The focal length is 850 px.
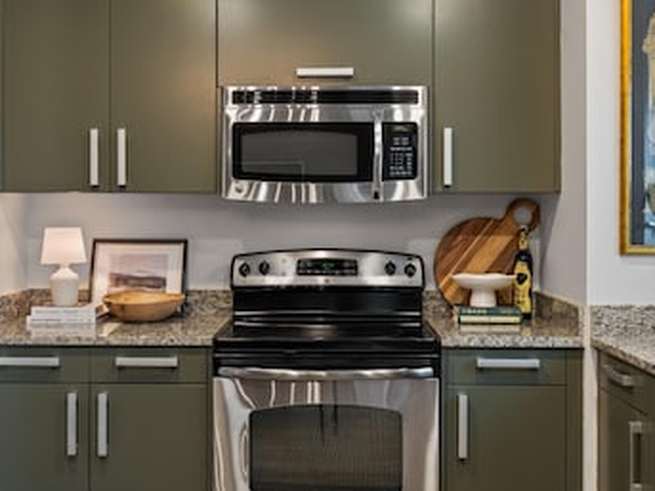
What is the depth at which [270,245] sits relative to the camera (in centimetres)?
343

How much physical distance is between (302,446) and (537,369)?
0.80 m

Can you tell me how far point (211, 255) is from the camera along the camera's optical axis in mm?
3441

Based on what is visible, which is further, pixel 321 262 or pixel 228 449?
pixel 321 262

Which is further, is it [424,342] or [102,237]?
[102,237]

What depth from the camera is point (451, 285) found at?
3.38 metres

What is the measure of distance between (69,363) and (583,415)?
169 cm

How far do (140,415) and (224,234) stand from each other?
0.90 meters

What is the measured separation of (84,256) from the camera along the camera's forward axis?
322cm

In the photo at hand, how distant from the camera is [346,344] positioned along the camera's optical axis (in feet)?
9.06

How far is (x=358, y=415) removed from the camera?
2775 mm

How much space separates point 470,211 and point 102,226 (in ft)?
4.91

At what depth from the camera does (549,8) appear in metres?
3.06

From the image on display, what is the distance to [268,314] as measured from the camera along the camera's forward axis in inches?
129

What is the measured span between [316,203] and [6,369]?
49.2 inches

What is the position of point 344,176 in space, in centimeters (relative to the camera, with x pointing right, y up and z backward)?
(6, 25, -309)

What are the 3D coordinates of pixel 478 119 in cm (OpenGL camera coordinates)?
(55, 46, -311)

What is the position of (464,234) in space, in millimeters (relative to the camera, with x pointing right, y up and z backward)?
(547, 47, -3395)

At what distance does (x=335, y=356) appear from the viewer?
2758 millimetres

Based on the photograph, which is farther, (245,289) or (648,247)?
(245,289)

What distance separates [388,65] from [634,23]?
85 cm
